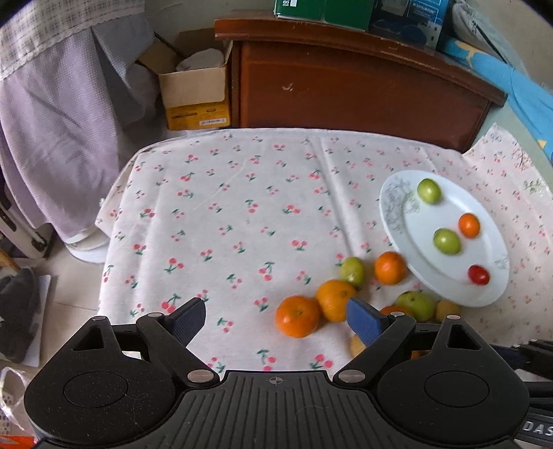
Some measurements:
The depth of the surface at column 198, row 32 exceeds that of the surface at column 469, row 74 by 25.5 cm.
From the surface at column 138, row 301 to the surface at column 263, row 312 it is 10.8 cm.
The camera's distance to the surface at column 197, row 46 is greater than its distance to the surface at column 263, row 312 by 33.8 cm.
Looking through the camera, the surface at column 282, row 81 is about 30.1 cm away.
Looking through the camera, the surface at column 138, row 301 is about 19.3 cm away.
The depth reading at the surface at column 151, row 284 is 20.5 cm.
